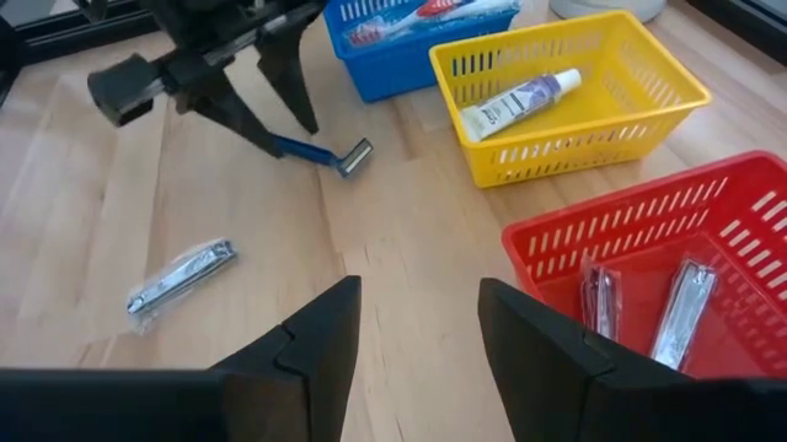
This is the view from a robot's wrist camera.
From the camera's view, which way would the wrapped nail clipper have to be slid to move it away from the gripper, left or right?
left
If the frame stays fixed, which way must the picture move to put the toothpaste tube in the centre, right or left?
left
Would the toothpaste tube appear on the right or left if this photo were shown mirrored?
left
